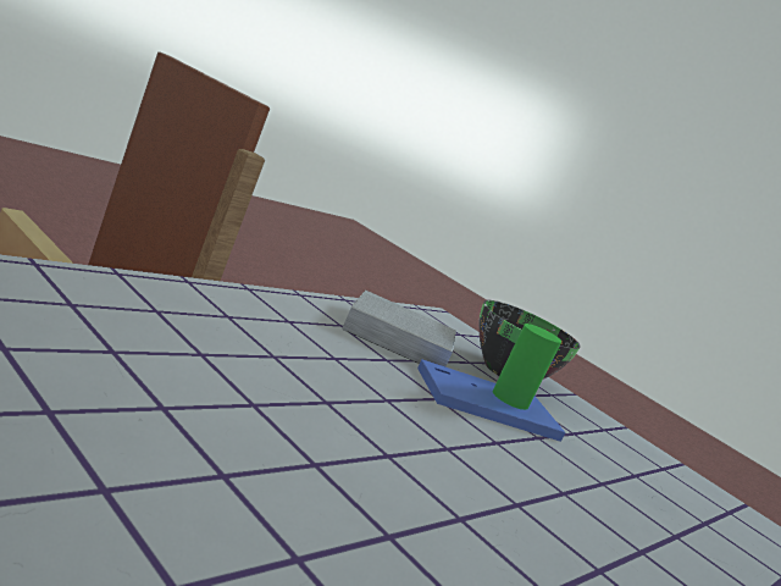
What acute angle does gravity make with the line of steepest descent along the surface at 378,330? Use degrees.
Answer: 0
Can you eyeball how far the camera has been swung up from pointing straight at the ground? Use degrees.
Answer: 77
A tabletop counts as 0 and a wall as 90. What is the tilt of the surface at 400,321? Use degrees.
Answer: 1
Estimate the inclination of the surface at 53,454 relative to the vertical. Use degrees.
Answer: 90
